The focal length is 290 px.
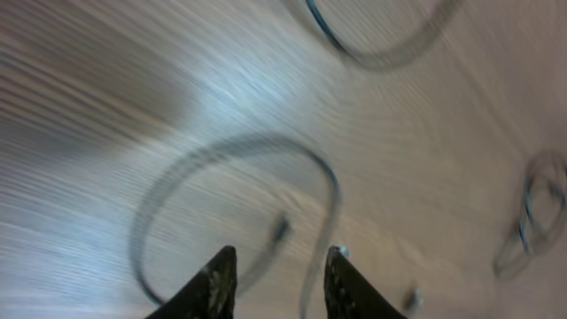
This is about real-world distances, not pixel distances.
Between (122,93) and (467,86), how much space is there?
1.166 feet

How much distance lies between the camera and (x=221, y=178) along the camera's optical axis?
0.813ft

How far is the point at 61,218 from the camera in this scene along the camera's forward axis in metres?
0.208

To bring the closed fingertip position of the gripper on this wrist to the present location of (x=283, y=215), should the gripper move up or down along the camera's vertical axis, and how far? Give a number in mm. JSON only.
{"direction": "down", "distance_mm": 21}

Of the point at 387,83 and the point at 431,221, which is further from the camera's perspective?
the point at 431,221

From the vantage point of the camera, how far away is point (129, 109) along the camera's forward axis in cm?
20.3

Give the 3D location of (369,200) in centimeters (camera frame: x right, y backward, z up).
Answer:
(9.8, -33.0, -4.6)

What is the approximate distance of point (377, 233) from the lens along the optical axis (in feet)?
1.162

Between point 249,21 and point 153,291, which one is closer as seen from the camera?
point 249,21

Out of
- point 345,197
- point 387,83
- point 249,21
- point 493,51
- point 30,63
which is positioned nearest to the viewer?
point 30,63

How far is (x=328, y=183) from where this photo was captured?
0.296 m

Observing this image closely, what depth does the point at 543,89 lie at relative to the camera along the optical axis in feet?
1.300

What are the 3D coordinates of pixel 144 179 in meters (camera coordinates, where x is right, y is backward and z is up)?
(-0.108, -0.222, -0.015)

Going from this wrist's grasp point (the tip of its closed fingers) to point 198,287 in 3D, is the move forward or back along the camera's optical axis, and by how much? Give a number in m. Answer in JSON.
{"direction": "back", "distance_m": 0.030}

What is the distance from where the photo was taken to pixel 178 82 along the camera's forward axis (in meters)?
0.210

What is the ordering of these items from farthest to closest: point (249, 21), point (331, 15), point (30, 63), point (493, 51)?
point (493, 51)
point (331, 15)
point (249, 21)
point (30, 63)

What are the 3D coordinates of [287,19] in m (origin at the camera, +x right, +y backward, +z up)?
(0.002, -0.226, 0.111)

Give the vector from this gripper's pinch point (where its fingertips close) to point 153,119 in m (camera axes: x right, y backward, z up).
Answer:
(-0.095, -0.116, 0.064)

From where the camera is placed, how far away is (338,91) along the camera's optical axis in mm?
266

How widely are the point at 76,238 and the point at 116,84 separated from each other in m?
0.121

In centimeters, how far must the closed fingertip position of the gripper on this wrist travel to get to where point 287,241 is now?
21.0

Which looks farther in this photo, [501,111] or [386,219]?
[501,111]

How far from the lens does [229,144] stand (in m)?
0.240

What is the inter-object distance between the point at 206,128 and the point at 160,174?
2.01 inches

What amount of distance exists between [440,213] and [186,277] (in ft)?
1.095

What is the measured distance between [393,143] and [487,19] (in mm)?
171

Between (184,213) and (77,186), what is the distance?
80mm
